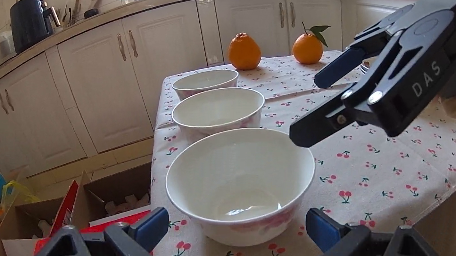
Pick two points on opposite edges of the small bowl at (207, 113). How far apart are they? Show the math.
Actual size ~ 10.7 cm
Edges: (175, 122), (264, 101)
Size in the image = sqrt((264 - 175)**2 + (122 - 101)**2) = 91 px
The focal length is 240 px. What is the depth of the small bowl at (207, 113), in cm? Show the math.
Distance = focal length * actual size / size in the image = 240 * 10.7 / 91 = 28.2 cm
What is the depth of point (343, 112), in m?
0.115
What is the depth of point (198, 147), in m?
0.205
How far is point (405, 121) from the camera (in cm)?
8.2
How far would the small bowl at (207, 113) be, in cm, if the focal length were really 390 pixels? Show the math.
Distance = focal length * actual size / size in the image = 390 * 10.7 / 91 = 45.9 cm
